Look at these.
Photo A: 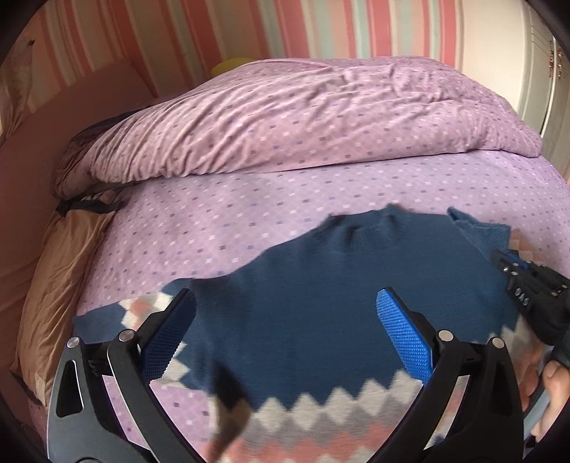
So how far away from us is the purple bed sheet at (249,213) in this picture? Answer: 44.6 centimetres or so.
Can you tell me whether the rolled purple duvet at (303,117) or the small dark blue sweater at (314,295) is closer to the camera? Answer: The small dark blue sweater is closer to the camera.
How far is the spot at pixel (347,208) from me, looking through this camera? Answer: Roughly 41.6 centimetres from the viewpoint.
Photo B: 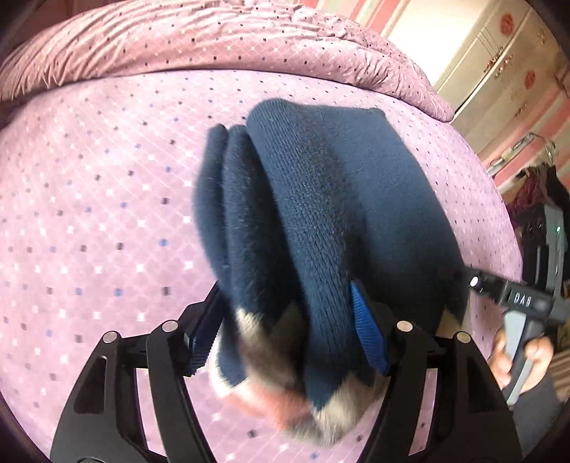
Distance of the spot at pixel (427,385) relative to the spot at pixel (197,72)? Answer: They're about 68.3 centimetres apart.
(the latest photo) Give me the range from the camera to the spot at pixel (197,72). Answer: 35.6 centimetres from the camera.
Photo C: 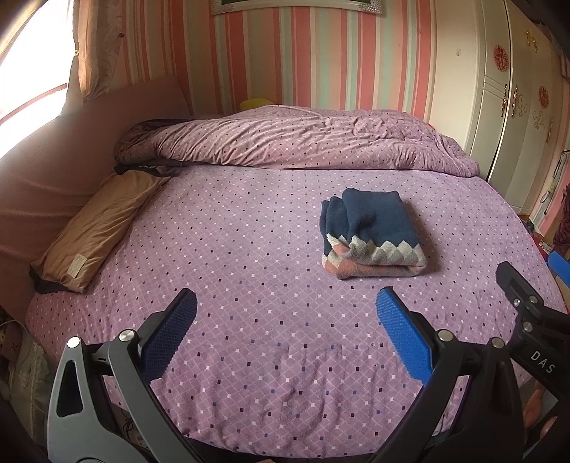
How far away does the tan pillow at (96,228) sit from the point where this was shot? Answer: About 58.8 centimetres.
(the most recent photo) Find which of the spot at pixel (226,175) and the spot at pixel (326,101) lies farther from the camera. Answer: The spot at pixel (326,101) is farther.
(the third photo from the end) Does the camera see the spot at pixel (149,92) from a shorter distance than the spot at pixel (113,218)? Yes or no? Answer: No.
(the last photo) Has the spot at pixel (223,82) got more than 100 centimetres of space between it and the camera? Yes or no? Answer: Yes.
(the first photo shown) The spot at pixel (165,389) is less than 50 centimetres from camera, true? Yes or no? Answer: Yes.
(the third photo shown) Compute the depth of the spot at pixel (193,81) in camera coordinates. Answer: Depth: 149.7 centimetres.
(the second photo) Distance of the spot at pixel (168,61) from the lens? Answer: It's roughly 32.1 centimetres from the lens.
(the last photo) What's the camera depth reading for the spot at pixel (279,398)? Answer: The depth is 31.6 centimetres.
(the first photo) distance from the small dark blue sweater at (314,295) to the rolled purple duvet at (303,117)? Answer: They're about 38.0 centimetres apart.
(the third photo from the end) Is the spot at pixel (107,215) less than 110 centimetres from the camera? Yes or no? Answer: Yes.
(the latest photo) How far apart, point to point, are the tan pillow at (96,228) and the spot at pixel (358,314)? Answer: Approximately 88.5 centimetres.
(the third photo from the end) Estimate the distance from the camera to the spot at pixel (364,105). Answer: 45.8 centimetres, roughly.
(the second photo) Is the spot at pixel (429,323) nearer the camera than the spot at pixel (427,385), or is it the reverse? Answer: The spot at pixel (429,323) is nearer the lens.
